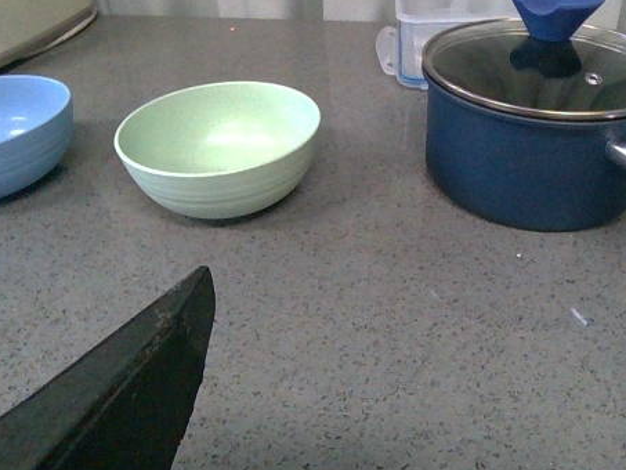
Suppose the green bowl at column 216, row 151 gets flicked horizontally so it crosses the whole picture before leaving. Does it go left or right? right
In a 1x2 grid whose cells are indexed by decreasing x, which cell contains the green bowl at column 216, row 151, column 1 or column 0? column 1
